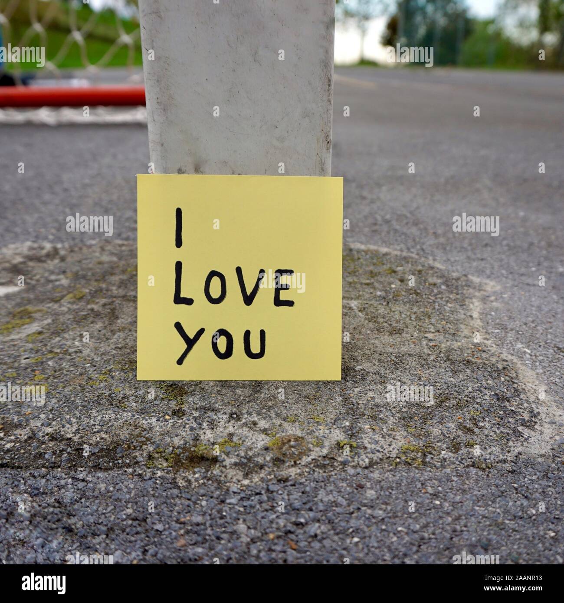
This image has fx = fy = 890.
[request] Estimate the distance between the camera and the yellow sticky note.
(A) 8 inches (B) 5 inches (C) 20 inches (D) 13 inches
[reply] D
